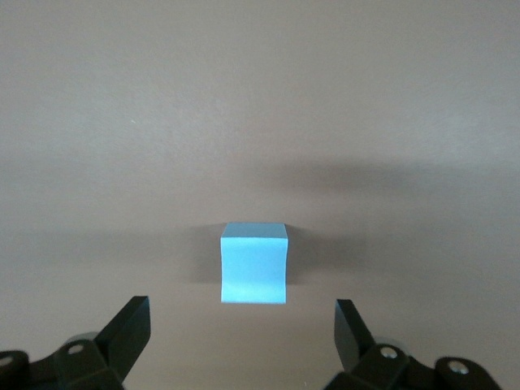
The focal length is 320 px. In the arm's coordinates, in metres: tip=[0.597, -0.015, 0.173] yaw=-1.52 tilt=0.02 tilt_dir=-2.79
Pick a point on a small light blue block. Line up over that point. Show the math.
Small light blue block: at (254, 262)
Spot straight below the gripper: (250, 257)
Offset right in the image ≈ 0.004 m
Offset up in the image ≈ -0.004 m
Image right, in the arm's axes = (cos(yaw), sin(yaw)) = (cos(-1.52), sin(-1.52)) = (0.051, -0.999)
Image up, in the arm's axes = (-sin(yaw), cos(yaw)) = (0.999, 0.051)
Move = offset right × image right + offset up × image up = 0.004 × (0.051, -0.999) + (-0.004) × (0.999, 0.051) = (-0.004, -0.004) m
Target = tip + move = (0.597, -0.015) + (-0.004, -0.004) = (0.593, -0.019) m
Distance to move = √((-0.004)² + (-0.004)²) = 0.006 m
Lined up before moving (within 0.02 m)? 0.006 < 0.02, so yes
